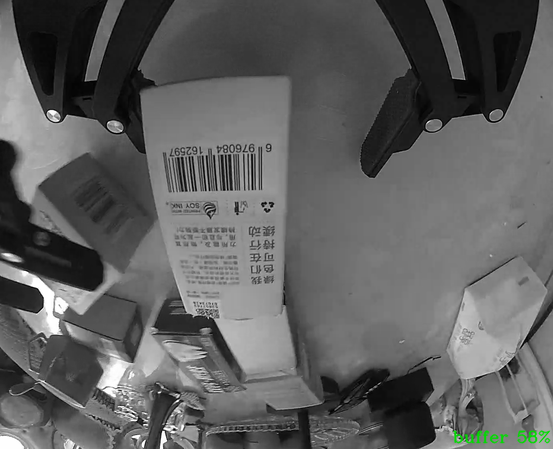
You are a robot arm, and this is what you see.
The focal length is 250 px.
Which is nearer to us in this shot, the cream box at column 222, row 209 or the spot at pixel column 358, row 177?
The cream box at column 222, row 209.
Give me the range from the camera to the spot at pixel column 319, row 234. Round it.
14 centimeters.
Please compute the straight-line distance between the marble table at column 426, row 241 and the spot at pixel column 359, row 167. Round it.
8 centimeters.
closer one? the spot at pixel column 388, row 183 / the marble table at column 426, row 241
The spot at pixel column 388, row 183.
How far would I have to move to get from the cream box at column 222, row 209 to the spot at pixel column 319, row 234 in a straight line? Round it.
8 centimeters.
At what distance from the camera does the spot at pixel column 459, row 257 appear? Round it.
16 centimeters.
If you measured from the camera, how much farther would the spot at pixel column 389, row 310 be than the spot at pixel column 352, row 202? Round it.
5 centimeters.
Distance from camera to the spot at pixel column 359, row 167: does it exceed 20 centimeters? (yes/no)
No.
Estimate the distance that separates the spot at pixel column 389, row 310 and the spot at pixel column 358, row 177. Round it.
13 centimeters.
